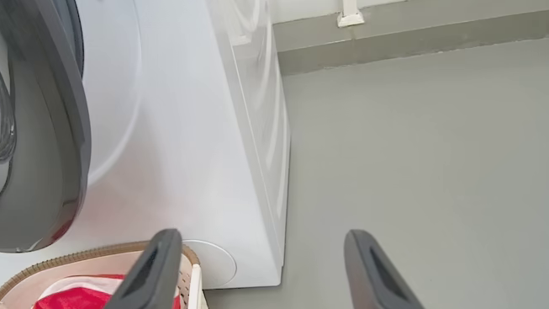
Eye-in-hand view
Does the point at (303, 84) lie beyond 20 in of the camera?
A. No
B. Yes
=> B. Yes
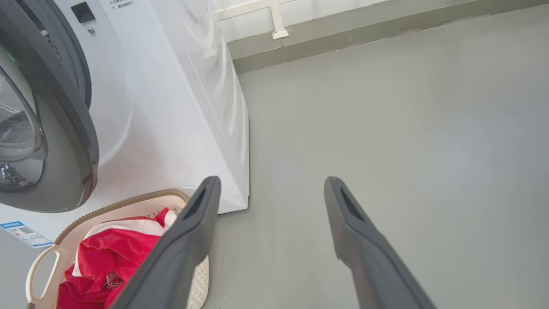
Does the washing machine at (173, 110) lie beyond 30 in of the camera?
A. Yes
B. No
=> B. No
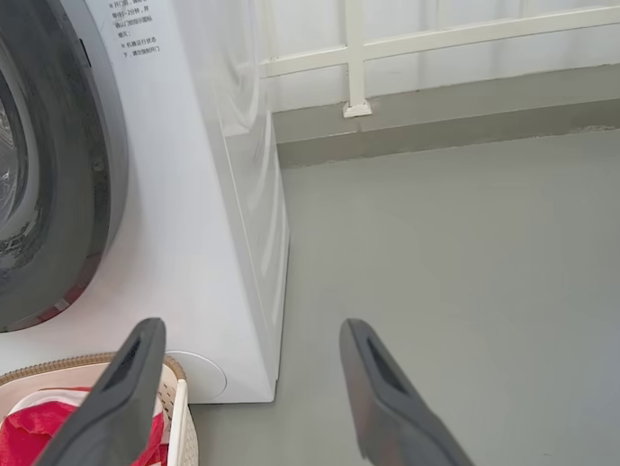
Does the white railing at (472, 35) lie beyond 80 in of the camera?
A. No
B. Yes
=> A. No
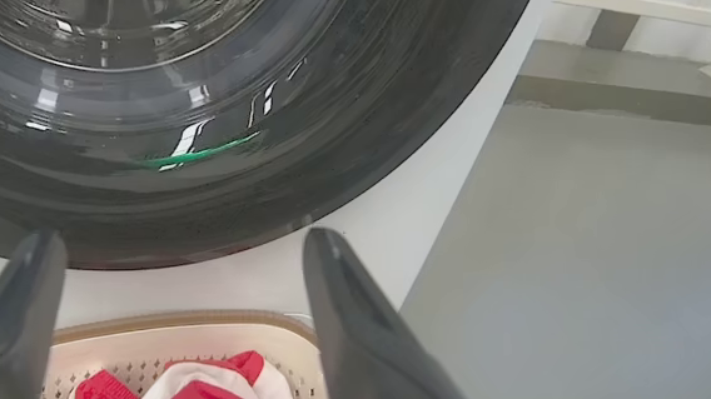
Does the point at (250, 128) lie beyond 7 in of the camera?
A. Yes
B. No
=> A. Yes
